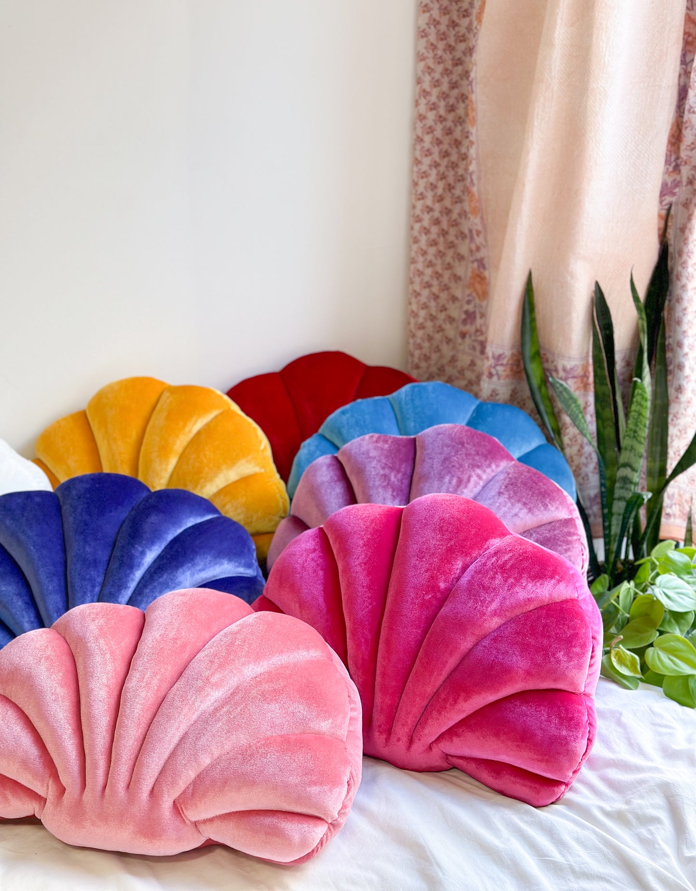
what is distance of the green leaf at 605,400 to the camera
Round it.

1.6 m

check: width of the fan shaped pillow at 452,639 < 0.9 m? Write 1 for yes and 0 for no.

1

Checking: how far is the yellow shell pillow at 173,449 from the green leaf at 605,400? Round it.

0.6 m

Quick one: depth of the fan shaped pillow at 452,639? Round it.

1.2 m

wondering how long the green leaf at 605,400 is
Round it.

0.4 m

